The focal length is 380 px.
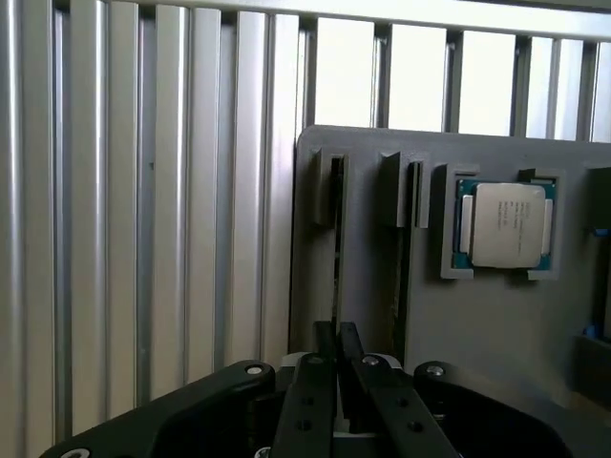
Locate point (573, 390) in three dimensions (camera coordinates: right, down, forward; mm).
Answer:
(151, 89, 209)

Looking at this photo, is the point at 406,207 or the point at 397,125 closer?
the point at 406,207

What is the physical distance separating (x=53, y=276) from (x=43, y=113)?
81 millimetres

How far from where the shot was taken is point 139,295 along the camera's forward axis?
0.19 metres

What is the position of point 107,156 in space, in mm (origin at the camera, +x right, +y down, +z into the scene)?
(-99, -39, 187)

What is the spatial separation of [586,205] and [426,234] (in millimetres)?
94

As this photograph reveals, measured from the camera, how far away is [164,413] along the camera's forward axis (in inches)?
3.29

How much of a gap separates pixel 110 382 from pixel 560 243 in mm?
243

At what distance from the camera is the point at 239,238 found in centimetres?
19.5

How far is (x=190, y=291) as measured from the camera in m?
0.19

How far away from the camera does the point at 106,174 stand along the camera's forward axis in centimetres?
18.8

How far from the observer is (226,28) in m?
0.19

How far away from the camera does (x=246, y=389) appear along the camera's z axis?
0.314 feet

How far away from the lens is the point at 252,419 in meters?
0.10

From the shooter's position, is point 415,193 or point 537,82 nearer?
point 415,193

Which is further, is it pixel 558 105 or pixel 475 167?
pixel 558 105

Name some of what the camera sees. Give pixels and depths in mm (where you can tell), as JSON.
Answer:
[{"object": "slatted worktop", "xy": [144, 239], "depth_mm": 193}, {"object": "processor", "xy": [503, 224], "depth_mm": 185}, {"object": "ram", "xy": [336, 239]}, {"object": "grey holder", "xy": [477, 325], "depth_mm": 202}]

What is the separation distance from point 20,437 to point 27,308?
6.6 cm
